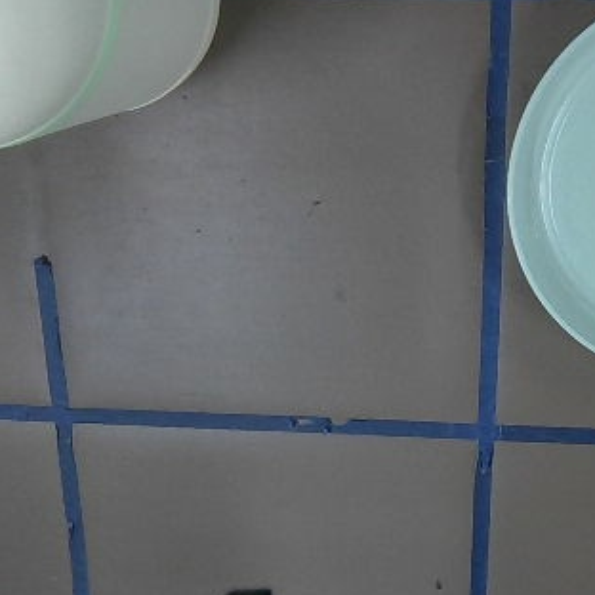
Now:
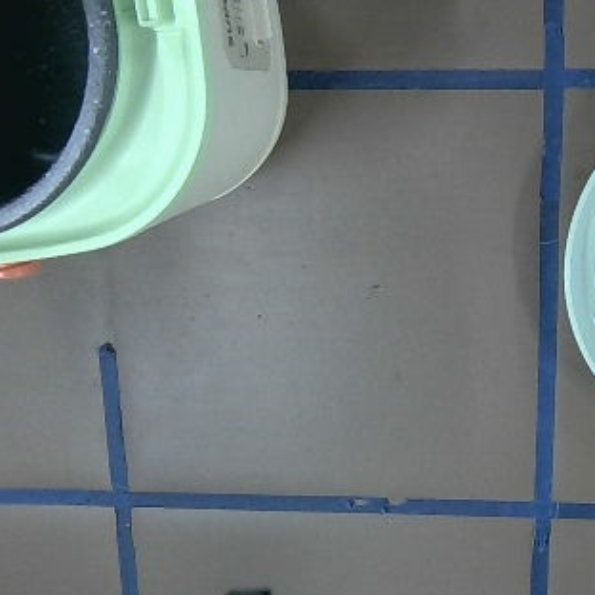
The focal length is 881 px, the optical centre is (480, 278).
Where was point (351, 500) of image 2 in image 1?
[294, 419]
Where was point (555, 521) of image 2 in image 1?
[498, 443]
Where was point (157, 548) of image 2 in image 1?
[98, 464]
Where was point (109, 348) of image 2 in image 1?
[45, 260]
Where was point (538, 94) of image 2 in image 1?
[485, 3]
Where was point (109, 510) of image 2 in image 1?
[50, 426]
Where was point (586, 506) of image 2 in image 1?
[529, 428]
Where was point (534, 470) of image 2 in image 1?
[478, 391]
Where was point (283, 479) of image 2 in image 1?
[224, 397]
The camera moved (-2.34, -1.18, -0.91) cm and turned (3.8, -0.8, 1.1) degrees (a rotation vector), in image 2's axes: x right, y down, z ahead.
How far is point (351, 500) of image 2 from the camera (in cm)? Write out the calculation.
In image 1: (294, 419)
Lens distortion: small
Without the rotation = (294, 419) rotated by (-3.8, 0.8, -1.1) degrees = (308, 483)
Parallax in x = 308 − 351 = -43 px
Pixels from centre = 308 − 480 = -172 px
Depth = (focal length × move right − pixels from centre × move ahead) ÷ parallax = (881 × (-2.34) − (-172) × (-0.91)) ÷ (-43) = (-2061.54 − 156.52) ÷ (-43) = -2218.06 ÷ (-43) = 51.6 cm
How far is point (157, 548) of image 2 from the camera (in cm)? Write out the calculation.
In image 1: (98, 464)
Lens distortion: small
Without the rotation = (98, 464) rotated by (-3.8, 0.8, -1.1) degrees = (111, 532)
Parallax in x = 111 − 157 = -46 px
Pixels from centre = 111 − 480 = -369 px
Depth = (focal length × move right − pixels from centre × move ahead) ÷ parallax = (881 × (-2.34) − (-369) × (-0.91)) ÷ (-46) = (-2061.54 − 335.79) ÷ (-46) = -2397.33 ÷ (-46) = 52.1 cm
